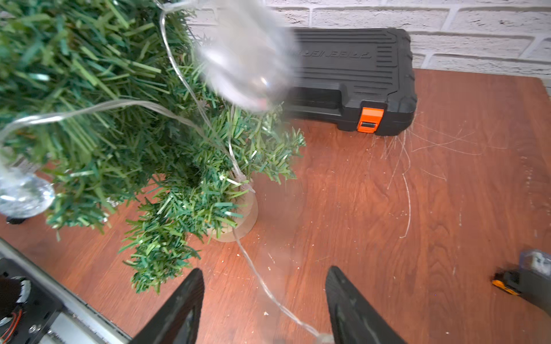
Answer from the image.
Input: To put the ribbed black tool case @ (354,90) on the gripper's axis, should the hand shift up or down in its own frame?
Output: up
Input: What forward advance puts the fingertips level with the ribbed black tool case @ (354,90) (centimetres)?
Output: 33.6 centimetres
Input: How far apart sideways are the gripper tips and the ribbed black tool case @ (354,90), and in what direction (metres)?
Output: 0.168 metres right
